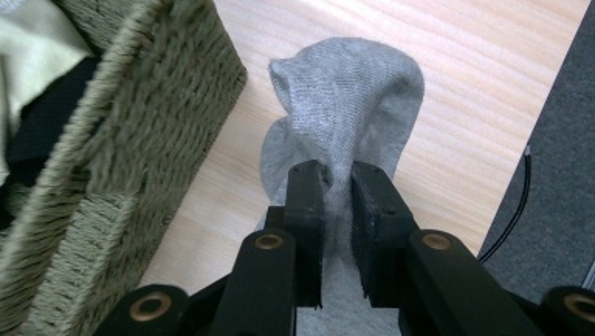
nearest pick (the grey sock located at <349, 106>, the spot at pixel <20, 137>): the grey sock located at <349, 106>
